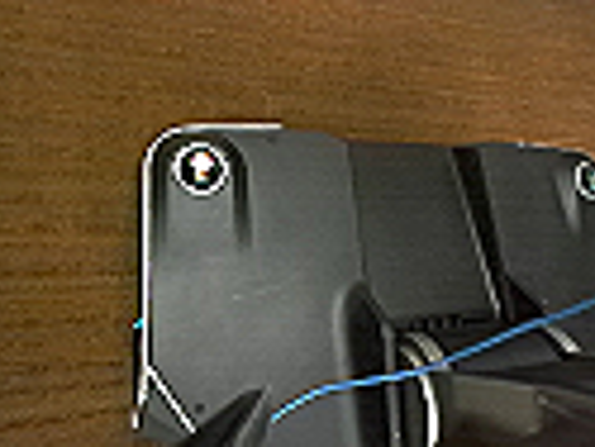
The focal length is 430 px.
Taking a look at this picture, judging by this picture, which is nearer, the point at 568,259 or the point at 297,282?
the point at 297,282

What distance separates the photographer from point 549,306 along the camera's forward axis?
1.718ft

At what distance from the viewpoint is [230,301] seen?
0.436 metres

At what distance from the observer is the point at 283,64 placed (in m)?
0.842

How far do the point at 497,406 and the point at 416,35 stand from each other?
29.48 inches

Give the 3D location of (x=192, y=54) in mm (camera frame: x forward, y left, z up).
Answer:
(785, 185, 301)

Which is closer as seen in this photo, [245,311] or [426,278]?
[245,311]

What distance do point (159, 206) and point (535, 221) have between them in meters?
0.470

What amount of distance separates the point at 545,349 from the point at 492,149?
285 mm

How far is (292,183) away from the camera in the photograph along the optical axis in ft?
1.595

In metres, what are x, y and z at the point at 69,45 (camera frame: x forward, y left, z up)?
(0.727, 0.368, 0.289)

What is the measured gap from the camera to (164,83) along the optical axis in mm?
760

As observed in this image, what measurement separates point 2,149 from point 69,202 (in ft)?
0.404

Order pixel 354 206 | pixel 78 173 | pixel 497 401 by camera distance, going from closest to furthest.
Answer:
pixel 497 401 → pixel 354 206 → pixel 78 173

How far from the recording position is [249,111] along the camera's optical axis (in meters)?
0.693

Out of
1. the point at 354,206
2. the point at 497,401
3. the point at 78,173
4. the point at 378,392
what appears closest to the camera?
the point at 497,401

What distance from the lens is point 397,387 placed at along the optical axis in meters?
0.392

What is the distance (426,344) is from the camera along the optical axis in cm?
38.7

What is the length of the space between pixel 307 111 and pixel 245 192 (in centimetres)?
26.4

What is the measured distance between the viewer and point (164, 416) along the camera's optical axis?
405mm

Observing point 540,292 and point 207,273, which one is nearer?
point 207,273

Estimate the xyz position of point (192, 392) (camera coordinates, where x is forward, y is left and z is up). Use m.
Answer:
(0.408, 0.096, -0.157)
